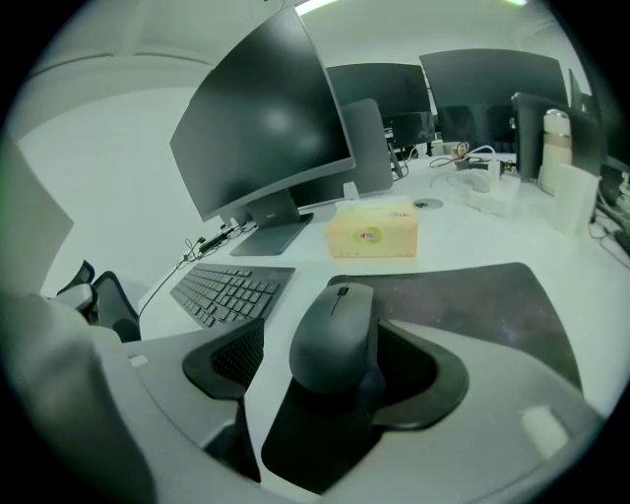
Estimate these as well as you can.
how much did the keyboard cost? i can't tell its price from a photo.
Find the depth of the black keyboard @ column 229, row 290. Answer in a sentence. Measured from the camera, the black keyboard @ column 229, row 290 is 8.7 inches away.
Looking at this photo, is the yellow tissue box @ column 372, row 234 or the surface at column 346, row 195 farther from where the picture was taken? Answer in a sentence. Checking the yellow tissue box @ column 372, row 234 against the surface at column 346, row 195, the farther from the camera turns out to be the surface at column 346, row 195.
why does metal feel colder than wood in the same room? metal conducts heat away from your hand faster than wood does.
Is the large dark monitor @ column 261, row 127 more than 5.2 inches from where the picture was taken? yes
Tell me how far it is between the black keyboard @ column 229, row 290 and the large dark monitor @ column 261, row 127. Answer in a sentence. The black keyboard @ column 229, row 290 and the large dark monitor @ column 261, row 127 are 11.3 inches apart.
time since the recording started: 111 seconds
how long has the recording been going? 111 seconds
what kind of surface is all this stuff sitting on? a white desk
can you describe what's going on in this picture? it's a wide, fisheye view of a workspace with several dark monitors, a keyboard and a yellowish box. a gripper reaches in from the bottom, with a dark mouse between its jaws. cables and other bits are cluttered toward the back right.
